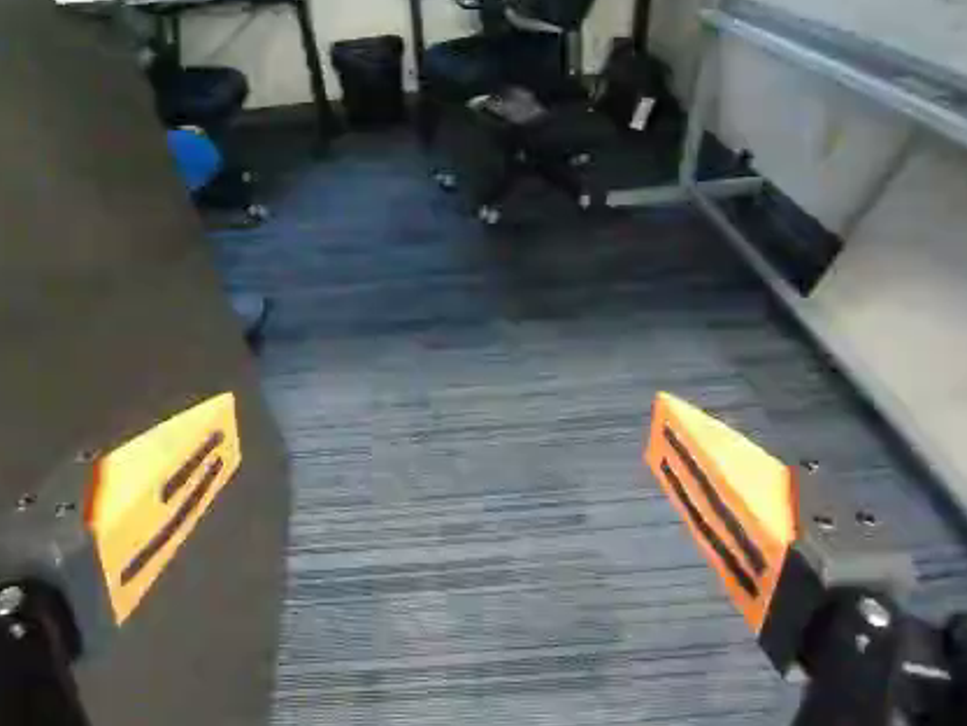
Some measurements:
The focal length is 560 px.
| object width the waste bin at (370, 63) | 1.0 ft |
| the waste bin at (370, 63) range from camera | 9.1 ft |
